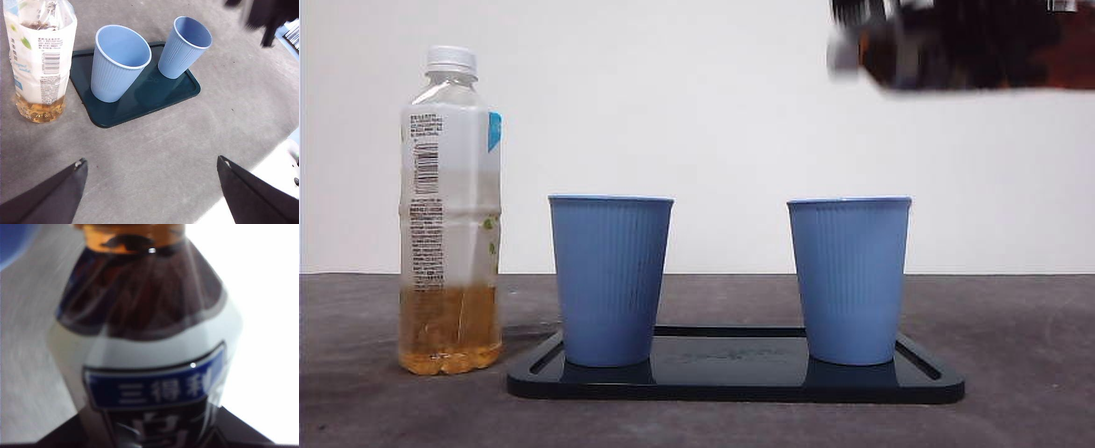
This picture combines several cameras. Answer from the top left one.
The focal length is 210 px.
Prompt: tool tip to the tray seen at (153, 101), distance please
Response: Distance from the claw tips to the tray seen at (153, 101) is estimated at 30.1 cm.

